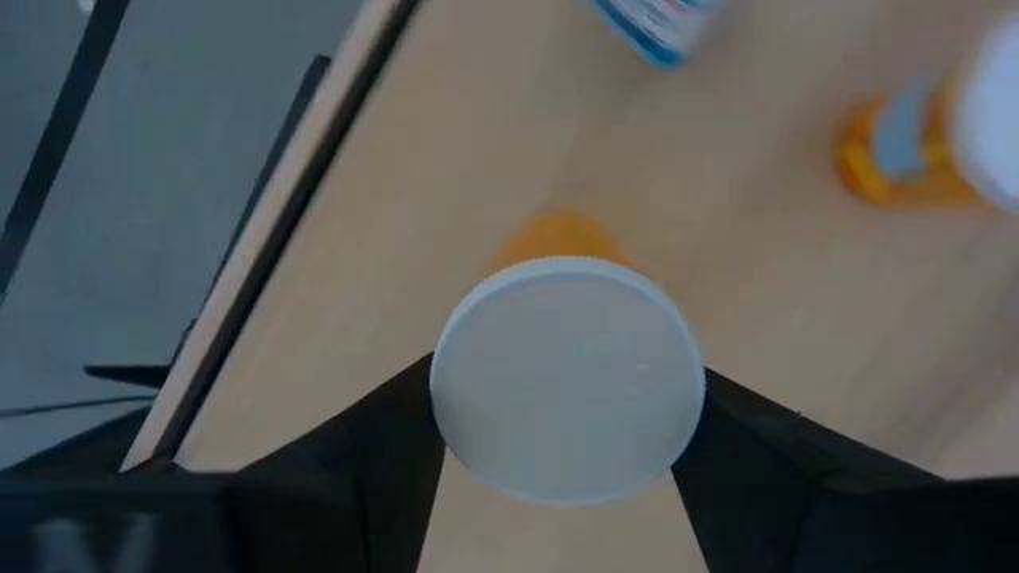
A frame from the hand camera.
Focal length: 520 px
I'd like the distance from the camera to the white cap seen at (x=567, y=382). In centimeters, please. It's about 8.0 centimeters away.
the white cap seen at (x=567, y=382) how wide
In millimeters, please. The white cap seen at (x=567, y=382): about 43 millimeters.
